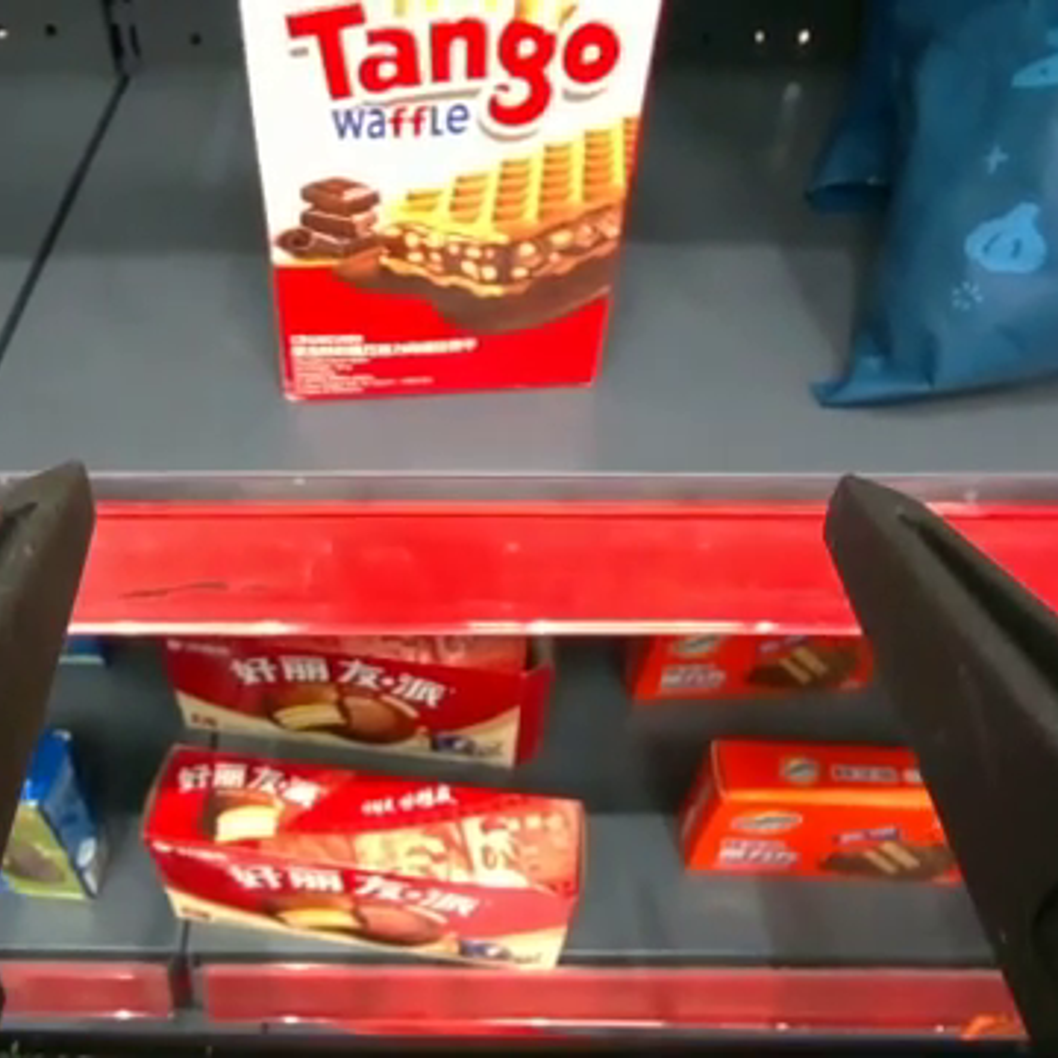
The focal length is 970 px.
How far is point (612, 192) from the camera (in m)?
0.268
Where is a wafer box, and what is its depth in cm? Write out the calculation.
Position in the image: (448, 192)
Endpoints: (265, 199), (627, 199)
Apparent size = 627 - 265 = 362 px
Real size ~ 10.1 cm
Distance from the camera = focal length * real size / apparent size = 970 * 10.1 / 362 = 27.1 cm
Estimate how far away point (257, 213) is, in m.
0.394
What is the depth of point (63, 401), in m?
0.317
